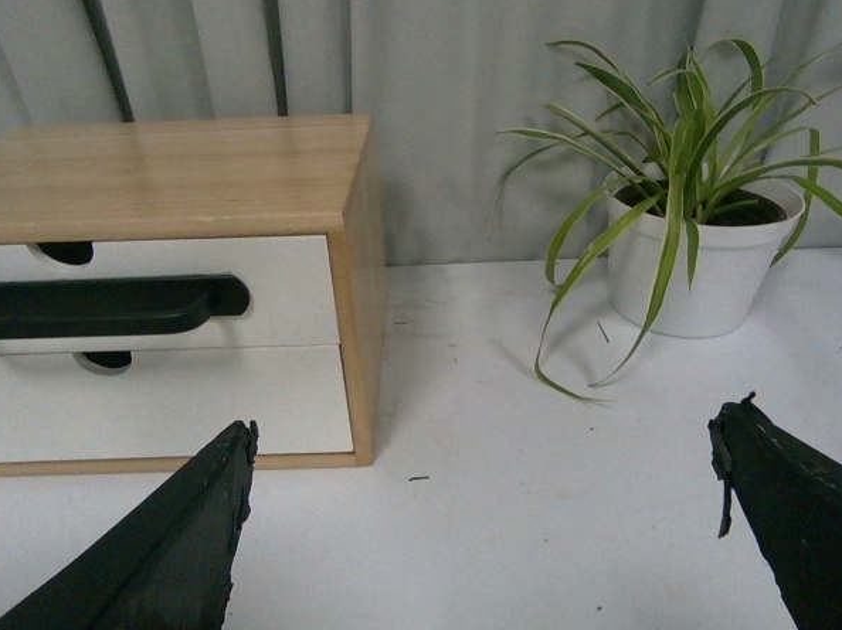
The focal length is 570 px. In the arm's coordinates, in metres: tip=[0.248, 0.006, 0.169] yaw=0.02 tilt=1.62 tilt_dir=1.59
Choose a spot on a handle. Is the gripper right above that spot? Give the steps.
Handle: pixel (104, 306)
Going straight down, the gripper lands: below the image
Gap right in the image ≈ -0.194 m
Gap up in the image ≈ 0.210 m
Image right, in the arm's axes = (cos(yaw), sin(yaw)) = (cos(0.02), sin(0.02)) = (1.000, 0.020)
Image up, in the arm's axes = (-sin(yaw), cos(yaw)) = (-0.020, 1.000)
Move = gap right × image right + gap up × image up = -0.194 × (1.000, 0.020) + 0.210 × (-0.020, 1.000) = (-0.198, 0.206) m
Goal = tip + move = (0.248, 0.006) + (-0.198, 0.206) = (0.050, 0.212) m
Length of the move = √((-0.198)² + 0.206²) = 0.286 m
Lined up (within 0.02 m)? 0.286 ≥ 0.02, so no
